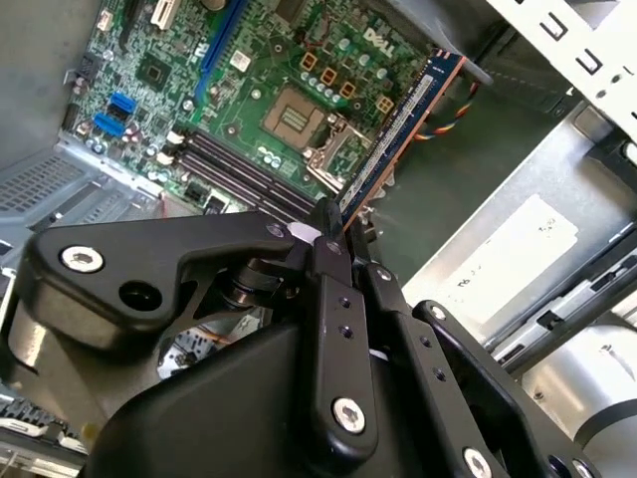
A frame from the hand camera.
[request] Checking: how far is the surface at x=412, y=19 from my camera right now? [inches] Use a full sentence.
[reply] In camera coordinates, the surface at x=412, y=19 has a depth of 6 inches.
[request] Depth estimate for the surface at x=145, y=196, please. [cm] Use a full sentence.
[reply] The z-distance from the camera to the surface at x=145, y=196 is 36 centimeters.
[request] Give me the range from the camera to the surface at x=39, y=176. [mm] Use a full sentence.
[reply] From the lens, the surface at x=39, y=176 is about 302 millimeters away.
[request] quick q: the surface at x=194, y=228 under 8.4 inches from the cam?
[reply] yes
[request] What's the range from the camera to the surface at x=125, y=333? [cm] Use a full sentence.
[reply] Looking through the camera, the surface at x=125, y=333 is about 6 centimeters away.
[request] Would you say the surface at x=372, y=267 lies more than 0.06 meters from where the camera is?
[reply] yes
